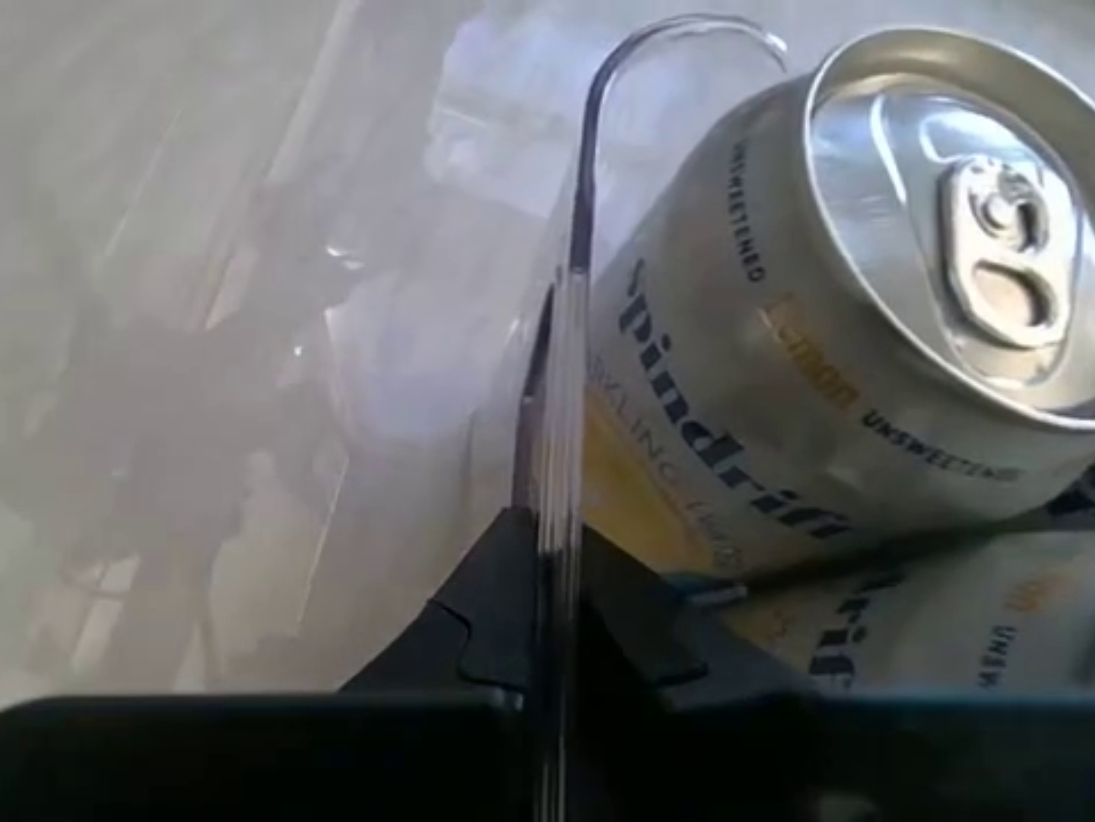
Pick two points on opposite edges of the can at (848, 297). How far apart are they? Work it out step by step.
True span: about 6.4 cm
Edge pixels: (714, 127), (1017, 513)
Span in pixels = sqrt((1017 - 714)^2 + (513 - 127)^2) = 491 px
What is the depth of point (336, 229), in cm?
21.6
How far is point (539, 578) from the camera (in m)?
0.09
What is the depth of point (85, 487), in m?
0.17
